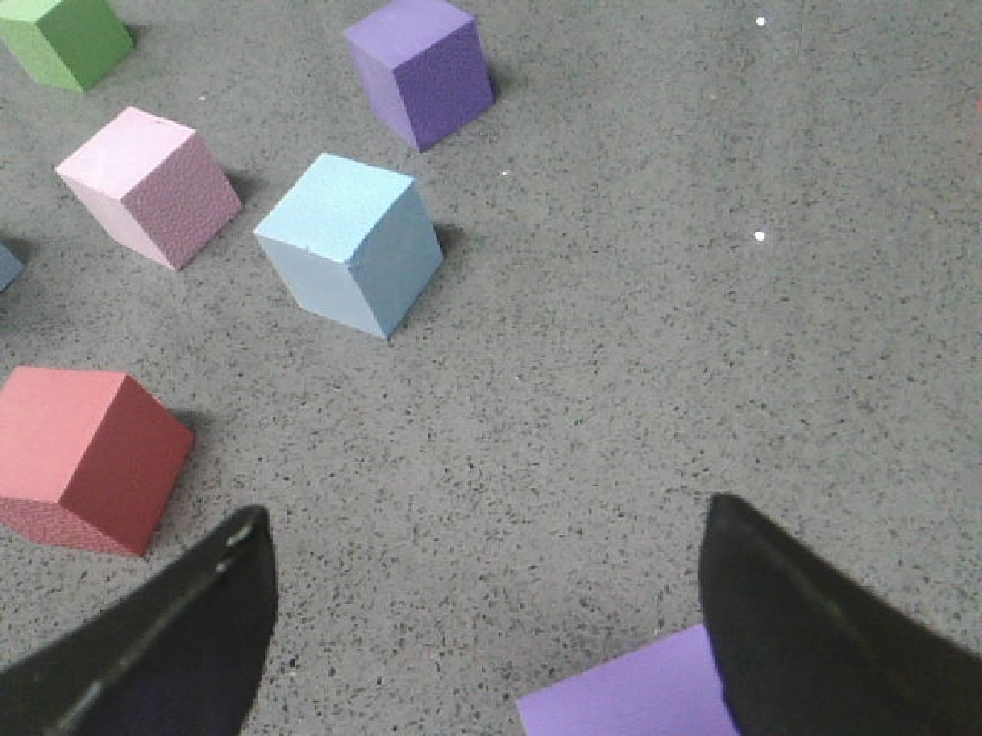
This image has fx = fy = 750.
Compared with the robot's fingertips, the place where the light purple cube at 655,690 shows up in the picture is lower.
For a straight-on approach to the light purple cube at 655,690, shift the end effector 4.6 cm right and 9.9 cm down.
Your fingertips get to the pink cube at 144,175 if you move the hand 18.9 cm left, 1.5 cm up and 31.7 cm forward.
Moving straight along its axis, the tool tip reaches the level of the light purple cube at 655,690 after 7.4 cm.
